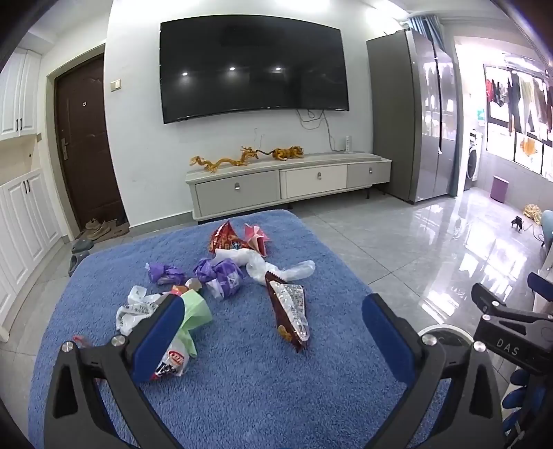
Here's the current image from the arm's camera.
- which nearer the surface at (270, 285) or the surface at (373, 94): the surface at (270, 285)
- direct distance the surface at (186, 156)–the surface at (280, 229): 1.31 m
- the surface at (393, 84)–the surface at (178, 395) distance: 2.35 m
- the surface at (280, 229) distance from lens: 0.45 m
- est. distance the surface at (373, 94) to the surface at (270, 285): 2.31 m
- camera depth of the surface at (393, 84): 1.40 m
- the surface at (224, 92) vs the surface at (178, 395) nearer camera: the surface at (178, 395)
